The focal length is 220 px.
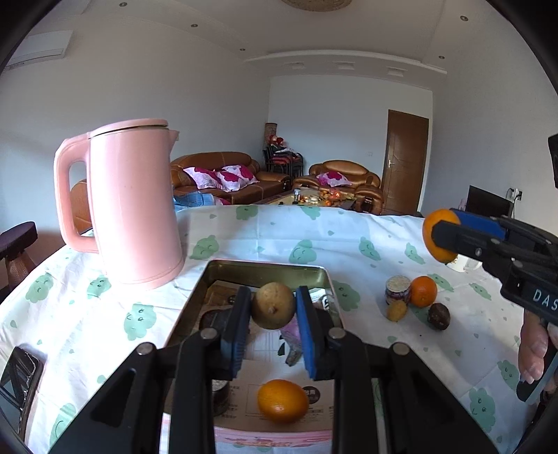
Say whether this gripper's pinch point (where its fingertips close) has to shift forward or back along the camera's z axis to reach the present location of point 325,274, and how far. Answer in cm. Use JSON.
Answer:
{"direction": "forward", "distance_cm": 12.2}

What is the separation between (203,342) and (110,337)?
0.20 m

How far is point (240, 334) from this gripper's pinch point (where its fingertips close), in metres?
0.05

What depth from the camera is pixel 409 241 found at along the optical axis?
1.383 feet

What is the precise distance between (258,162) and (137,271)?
424.4 centimetres

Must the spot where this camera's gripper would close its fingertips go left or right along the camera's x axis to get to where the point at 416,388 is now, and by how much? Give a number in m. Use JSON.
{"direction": "right", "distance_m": 0.049}

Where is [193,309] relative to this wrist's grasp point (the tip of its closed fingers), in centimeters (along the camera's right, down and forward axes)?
(-8.3, 3.8, 7.3)

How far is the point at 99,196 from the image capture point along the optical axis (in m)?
0.20

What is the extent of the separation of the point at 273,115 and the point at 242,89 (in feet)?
3.61

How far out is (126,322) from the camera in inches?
7.69

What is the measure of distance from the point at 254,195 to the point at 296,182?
44.51 inches

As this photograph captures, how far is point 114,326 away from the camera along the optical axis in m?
0.18

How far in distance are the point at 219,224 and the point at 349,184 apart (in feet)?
11.06

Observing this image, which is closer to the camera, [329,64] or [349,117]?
[329,64]

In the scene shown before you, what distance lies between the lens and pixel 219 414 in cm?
12.2

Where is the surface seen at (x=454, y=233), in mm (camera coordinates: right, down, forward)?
(115, -4, 99)

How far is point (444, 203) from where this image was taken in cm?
250.2

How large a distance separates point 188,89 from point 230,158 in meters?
1.29

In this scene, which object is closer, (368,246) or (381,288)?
(381,288)

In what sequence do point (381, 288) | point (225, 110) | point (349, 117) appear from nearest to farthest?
point (381, 288)
point (225, 110)
point (349, 117)

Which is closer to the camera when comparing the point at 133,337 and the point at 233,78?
the point at 133,337

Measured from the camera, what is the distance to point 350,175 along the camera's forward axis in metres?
3.50

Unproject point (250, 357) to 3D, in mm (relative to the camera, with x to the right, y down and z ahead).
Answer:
(-22, 114, 183)

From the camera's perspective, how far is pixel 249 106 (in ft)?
11.74

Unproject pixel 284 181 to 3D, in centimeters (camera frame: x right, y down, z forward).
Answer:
(18.7, -95.7, 348.2)

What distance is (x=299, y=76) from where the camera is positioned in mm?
3631

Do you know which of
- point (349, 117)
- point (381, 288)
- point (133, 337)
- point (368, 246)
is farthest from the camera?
point (349, 117)
